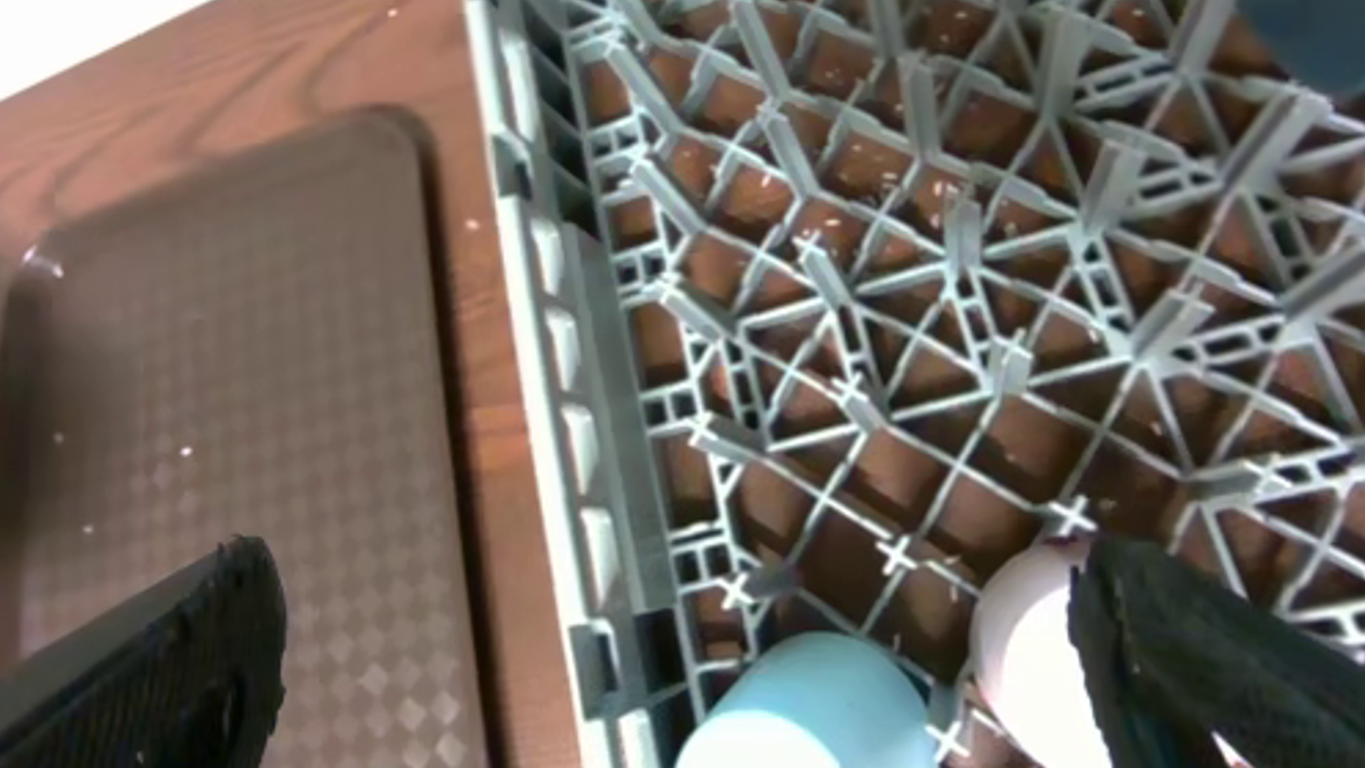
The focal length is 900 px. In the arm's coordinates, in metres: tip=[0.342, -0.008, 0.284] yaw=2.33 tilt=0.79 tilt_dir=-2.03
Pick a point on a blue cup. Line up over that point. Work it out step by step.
Blue cup: pixel (818, 719)
Spot straight below the gripper: (896, 580)
Offset right in the picture ~ -0.019 m
Offset up in the picture ~ -0.040 m
Picture right, in the arm's axes = (cos(yaw), sin(yaw)) = (cos(2.33), sin(2.33)) = (-0.688, 0.725)
Picture up, in the arm's axes = (-sin(yaw), cos(yaw)) = (-0.725, -0.688)
Move = offset right * picture right + offset up * picture up = -0.019 * (-0.688, 0.725) + (-0.040) * (-0.725, -0.688) = (0.042, 0.014) m
Target = tip + move = (0.342, -0.008) + (0.042, 0.014) = (0.384, 0.006) m
Distance to move = sqrt(0.042**2 + 0.014**2) = 0.044 m
Lined up already (within 0.02 m)? 0.044 >= 0.02, so no
